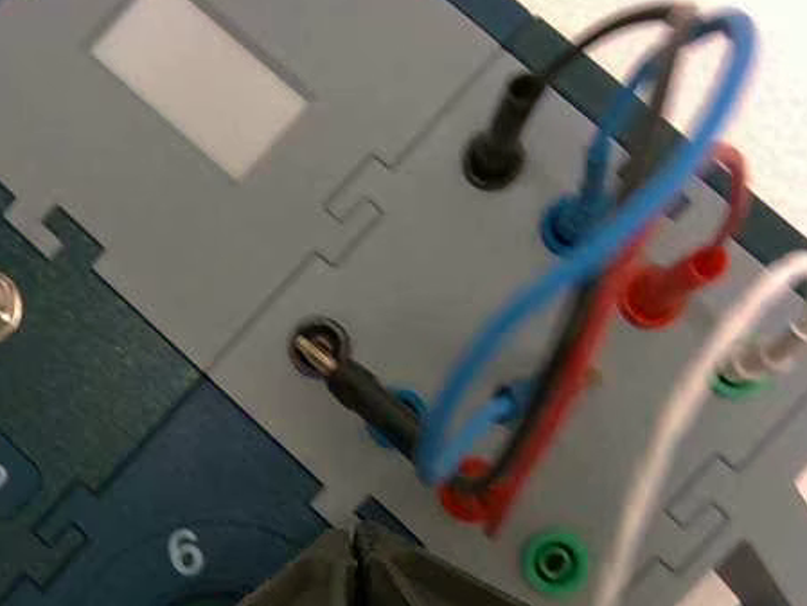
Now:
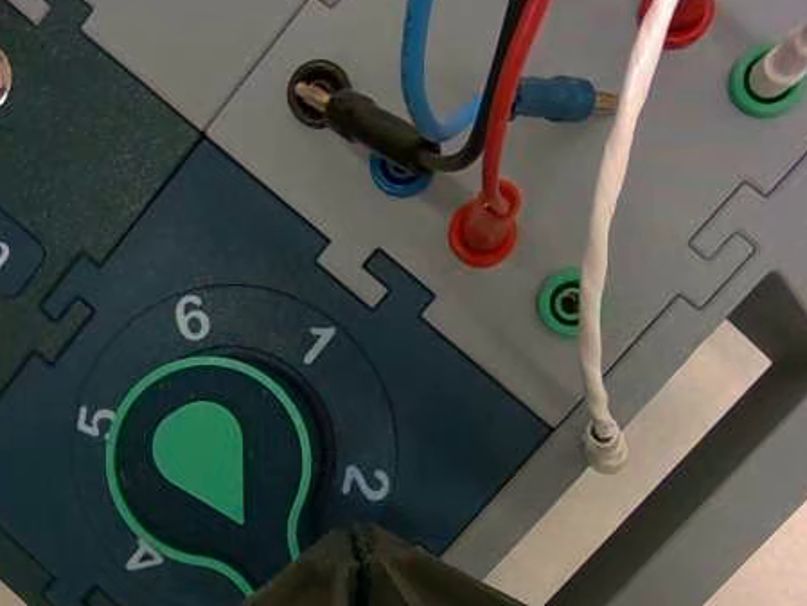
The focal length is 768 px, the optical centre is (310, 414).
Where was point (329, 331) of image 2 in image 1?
hidden
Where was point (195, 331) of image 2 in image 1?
[187, 566]
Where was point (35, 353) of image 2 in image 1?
[25, 577]
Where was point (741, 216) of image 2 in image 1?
[713, 488]
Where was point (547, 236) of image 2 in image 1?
[531, 497]
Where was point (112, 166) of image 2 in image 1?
[114, 399]
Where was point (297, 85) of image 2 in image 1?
[298, 339]
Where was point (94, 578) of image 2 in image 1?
out of view
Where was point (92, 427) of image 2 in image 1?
out of view
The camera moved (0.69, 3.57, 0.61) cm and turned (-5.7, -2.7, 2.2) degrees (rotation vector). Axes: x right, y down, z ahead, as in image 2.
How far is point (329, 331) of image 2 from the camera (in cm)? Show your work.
Same point in image 1: hidden, so can't triangulate
Estimated depth ≈ 16.4 cm
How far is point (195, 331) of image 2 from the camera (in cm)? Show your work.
Same point in image 1: (187, 566)
Lens distortion: small
Without the rotation = (187, 566) rotated by (5.7, 2.7, -2.2) degrees = (230, 491)
Parallax in y = 491 - 331 = 160 px
Pixels from centre = 491 - 414 = 77 px
Depth = (focal length * move down - pixels from centre * move ahead) / parallax = (768 * 3.57 - 77 * 0.61) / 160 = (2741.76 - 46.97) / 160 = 2694.79 / 160 = 16.8 cm
